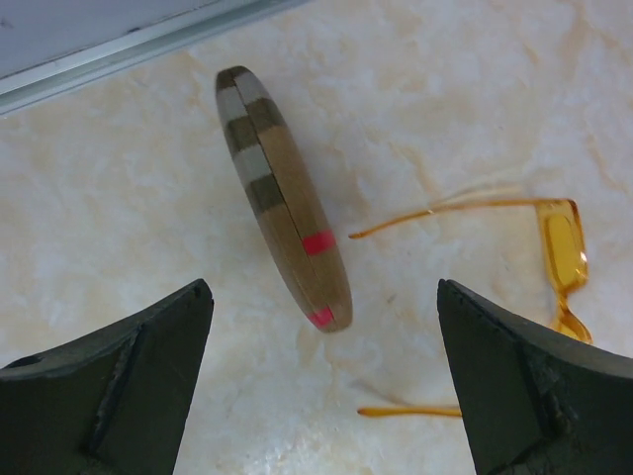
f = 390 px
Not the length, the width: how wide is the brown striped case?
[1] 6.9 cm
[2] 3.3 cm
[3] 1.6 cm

2

